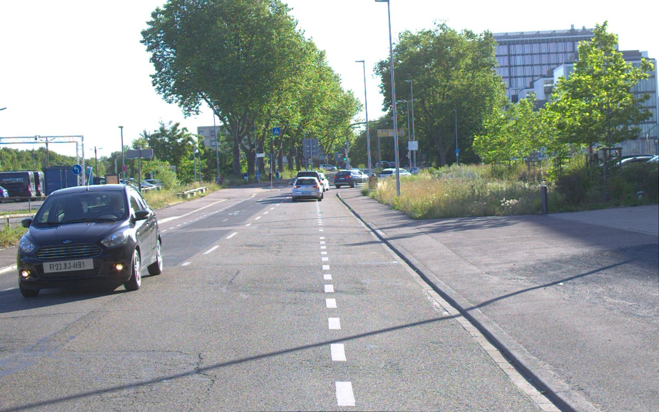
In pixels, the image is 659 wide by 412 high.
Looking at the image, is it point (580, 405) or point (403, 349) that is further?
point (403, 349)

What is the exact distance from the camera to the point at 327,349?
33.4 ft

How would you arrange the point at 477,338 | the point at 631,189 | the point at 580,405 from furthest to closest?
the point at 631,189
the point at 477,338
the point at 580,405

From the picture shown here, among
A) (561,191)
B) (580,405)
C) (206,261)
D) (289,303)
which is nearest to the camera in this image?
(580,405)

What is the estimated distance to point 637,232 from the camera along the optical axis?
22.7 metres

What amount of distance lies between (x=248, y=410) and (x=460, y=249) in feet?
47.1

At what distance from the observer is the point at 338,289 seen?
15225 mm

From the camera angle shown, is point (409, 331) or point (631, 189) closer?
point (409, 331)

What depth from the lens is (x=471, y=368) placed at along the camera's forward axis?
9460 mm

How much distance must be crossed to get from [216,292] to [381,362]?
18.9 ft

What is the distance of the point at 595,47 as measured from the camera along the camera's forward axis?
47.9 m

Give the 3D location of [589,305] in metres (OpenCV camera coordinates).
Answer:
(2.75, 1.09, 12.37)

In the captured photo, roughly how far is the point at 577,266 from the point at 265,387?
9656 mm

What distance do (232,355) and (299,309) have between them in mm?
3321

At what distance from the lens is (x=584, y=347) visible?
998 cm

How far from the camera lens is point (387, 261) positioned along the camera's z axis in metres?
20.0

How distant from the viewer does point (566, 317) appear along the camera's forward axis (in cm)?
1169

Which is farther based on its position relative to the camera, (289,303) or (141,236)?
(141,236)

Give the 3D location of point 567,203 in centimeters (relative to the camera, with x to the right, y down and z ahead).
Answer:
(742, 4, 3625)

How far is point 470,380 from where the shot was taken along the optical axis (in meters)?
8.87

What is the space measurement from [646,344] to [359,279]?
701cm

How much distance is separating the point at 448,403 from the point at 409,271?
10.2 meters

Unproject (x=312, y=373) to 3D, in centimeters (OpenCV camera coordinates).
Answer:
(-11, 132, 907)
